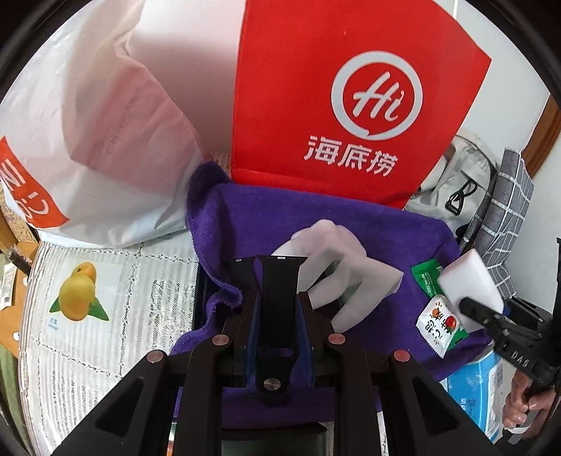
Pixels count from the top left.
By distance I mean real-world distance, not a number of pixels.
[INFO] measured distance point (426, 223) to point (406, 344): 17.0 centimeters
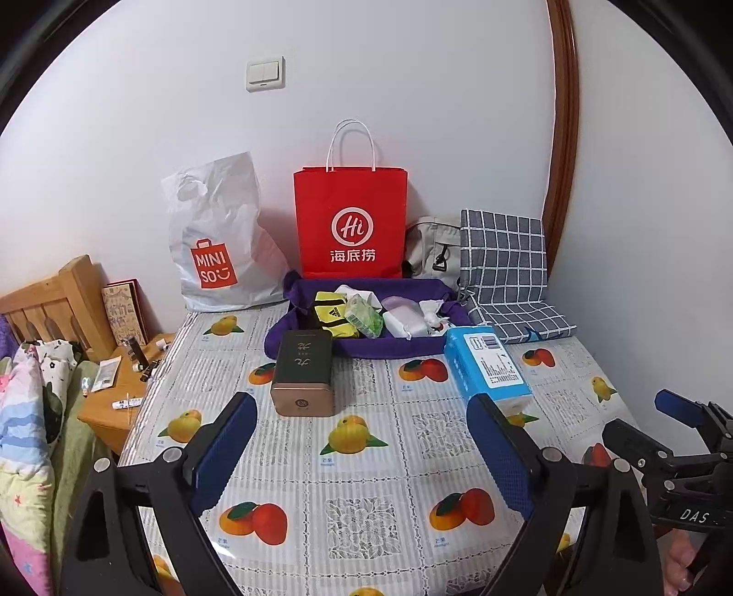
[INFO] measured distance point (400, 260) to point (281, 185): 33.1 centimeters
